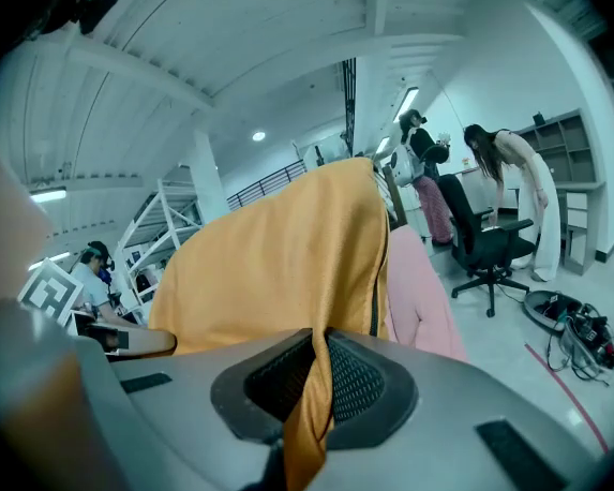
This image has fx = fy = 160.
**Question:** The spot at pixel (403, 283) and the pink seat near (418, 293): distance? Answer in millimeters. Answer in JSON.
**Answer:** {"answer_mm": 62}

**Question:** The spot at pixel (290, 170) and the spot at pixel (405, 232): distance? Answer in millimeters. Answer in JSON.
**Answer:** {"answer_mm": 7234}

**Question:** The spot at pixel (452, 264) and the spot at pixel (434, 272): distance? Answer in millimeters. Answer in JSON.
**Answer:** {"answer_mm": 1528}

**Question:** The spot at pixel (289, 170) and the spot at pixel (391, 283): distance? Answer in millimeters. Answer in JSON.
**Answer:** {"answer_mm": 7331}

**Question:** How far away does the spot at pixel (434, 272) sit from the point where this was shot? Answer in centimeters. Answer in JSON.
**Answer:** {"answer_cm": 38.2}

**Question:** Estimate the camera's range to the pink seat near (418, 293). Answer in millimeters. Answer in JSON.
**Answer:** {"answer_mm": 383}

